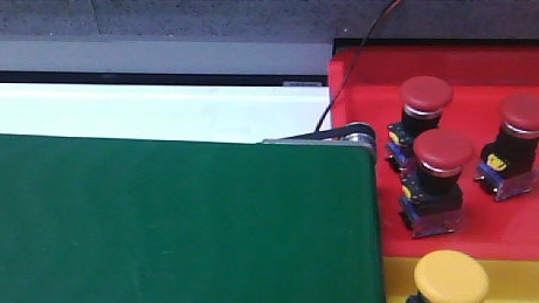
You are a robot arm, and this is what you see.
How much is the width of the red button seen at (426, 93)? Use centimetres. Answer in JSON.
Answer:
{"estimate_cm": 3.5}
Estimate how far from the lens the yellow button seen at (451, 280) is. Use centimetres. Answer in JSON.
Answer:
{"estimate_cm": 30.4}
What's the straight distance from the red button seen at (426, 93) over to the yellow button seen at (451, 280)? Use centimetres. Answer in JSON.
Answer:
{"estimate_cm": 16.9}
